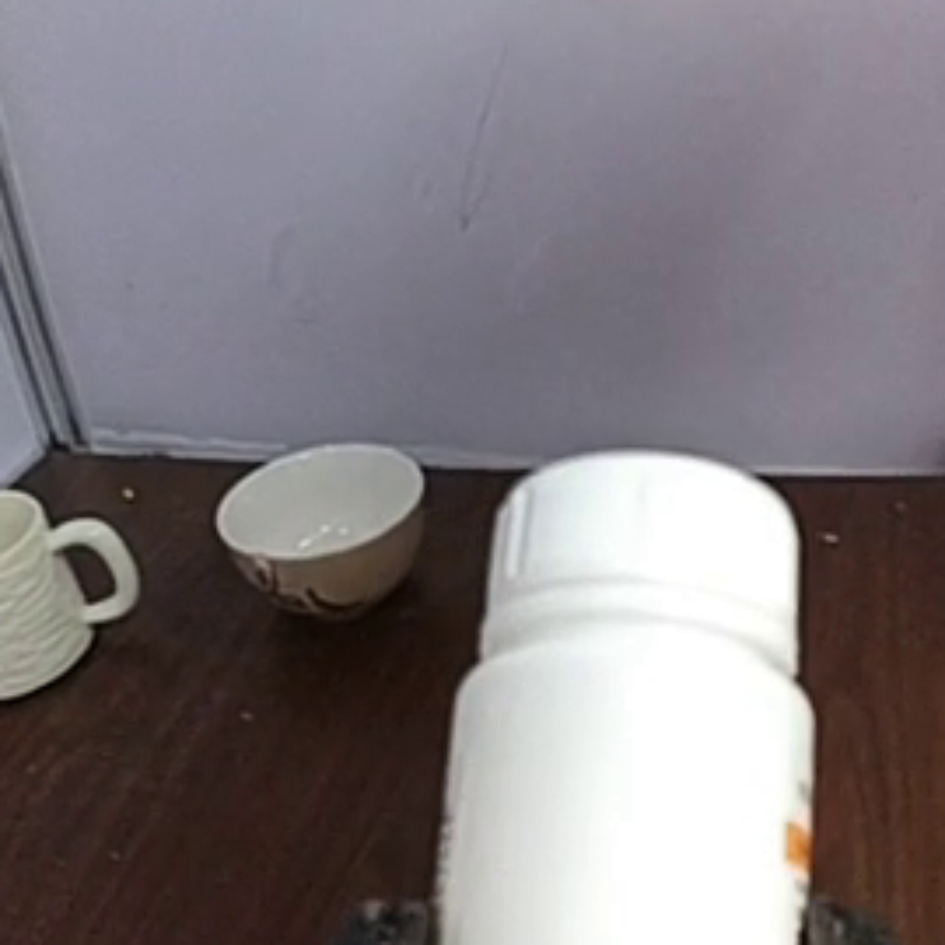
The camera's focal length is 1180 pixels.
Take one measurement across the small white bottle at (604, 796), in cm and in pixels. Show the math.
Physical size ≈ 3.0 cm
Endpoints: (451, 786), (811, 810)
Apparent size = √((811 - 451)² + (810 - 786)²) = 361 px
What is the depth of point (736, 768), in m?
0.09
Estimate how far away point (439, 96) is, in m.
0.74
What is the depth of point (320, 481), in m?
0.67
